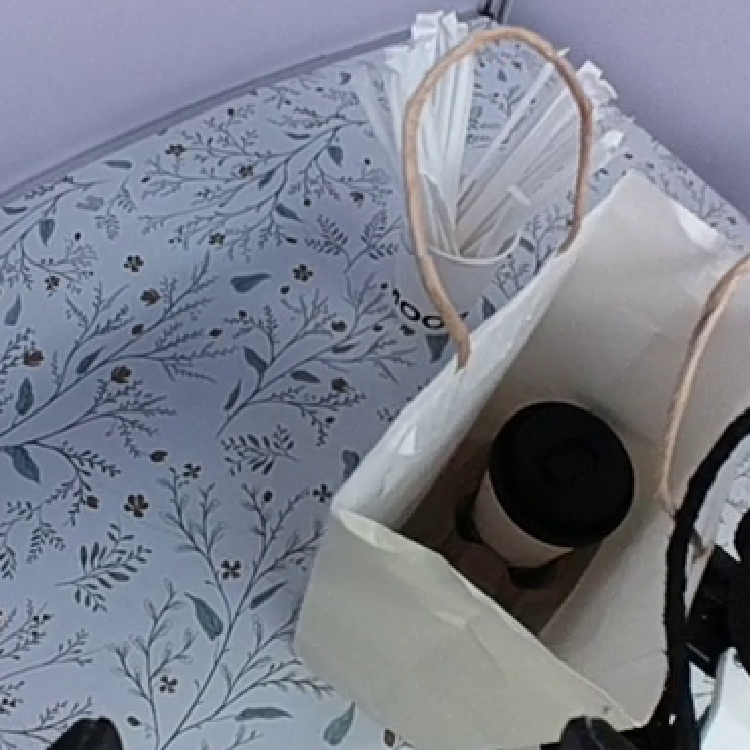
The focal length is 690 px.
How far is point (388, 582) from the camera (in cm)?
21.6
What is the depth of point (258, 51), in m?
0.677
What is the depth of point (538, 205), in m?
0.434
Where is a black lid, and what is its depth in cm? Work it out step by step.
Position in the image: (558, 463)
Opposite edges: (529, 409), (595, 541)
Span in the image = sqrt((595 - 529)**2 + (541 - 409)**2) = 148 px
Physical span ~ 8.3 cm
Distance from the camera = focal length * physical span / span in the image = 690 * 8.3 / 148 = 38.7 cm
